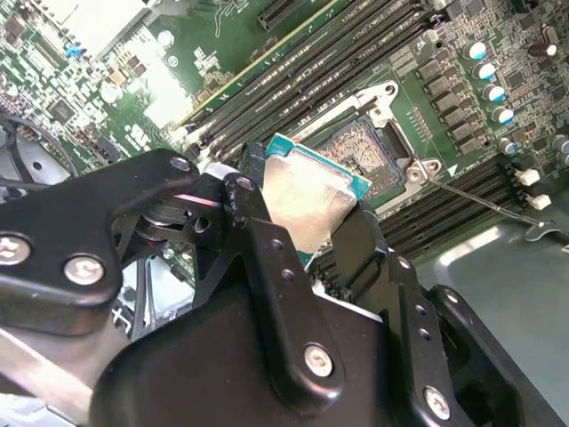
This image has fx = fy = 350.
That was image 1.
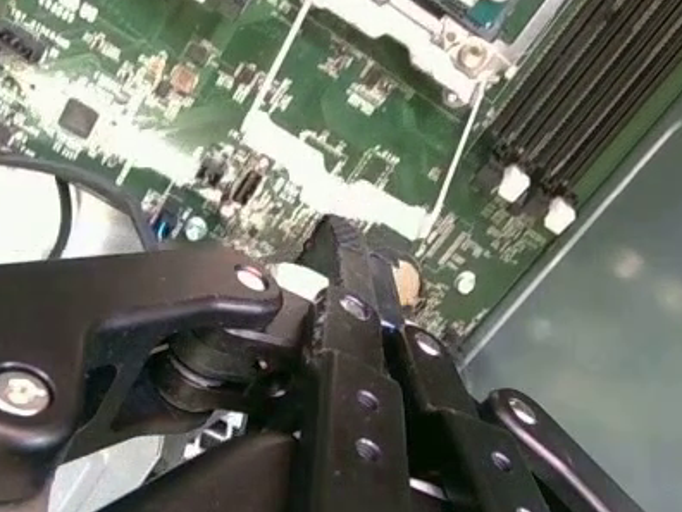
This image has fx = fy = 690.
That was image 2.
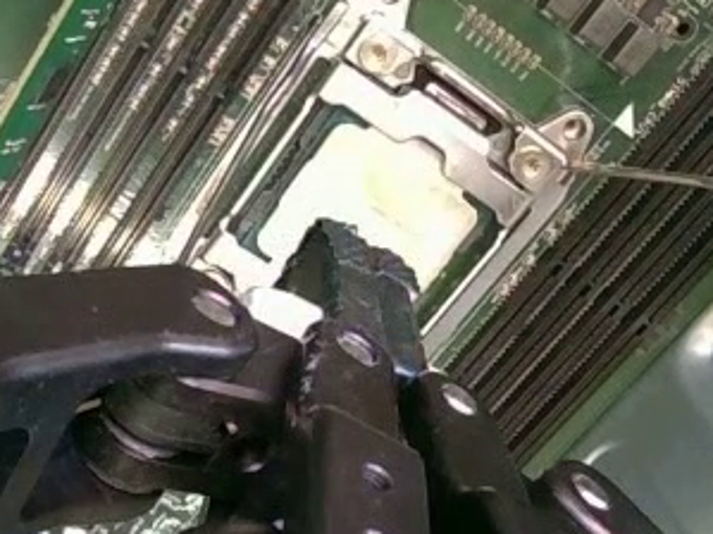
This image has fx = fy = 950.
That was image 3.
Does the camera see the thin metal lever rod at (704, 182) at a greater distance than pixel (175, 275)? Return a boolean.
true

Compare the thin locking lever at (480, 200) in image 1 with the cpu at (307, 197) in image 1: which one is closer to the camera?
the cpu

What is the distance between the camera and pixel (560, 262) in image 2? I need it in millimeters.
248 millimeters

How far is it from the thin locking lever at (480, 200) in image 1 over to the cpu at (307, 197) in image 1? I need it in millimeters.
139 millimeters

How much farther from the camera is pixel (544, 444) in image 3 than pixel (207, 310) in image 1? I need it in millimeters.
201 millimeters

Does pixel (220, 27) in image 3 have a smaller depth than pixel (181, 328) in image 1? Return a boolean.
false

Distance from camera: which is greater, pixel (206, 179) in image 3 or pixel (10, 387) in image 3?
pixel (206, 179) in image 3

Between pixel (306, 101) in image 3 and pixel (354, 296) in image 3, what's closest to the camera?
pixel (354, 296) in image 3

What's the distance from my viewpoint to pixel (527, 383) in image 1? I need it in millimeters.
90 millimeters

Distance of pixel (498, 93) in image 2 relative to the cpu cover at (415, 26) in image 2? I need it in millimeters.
38 millimeters

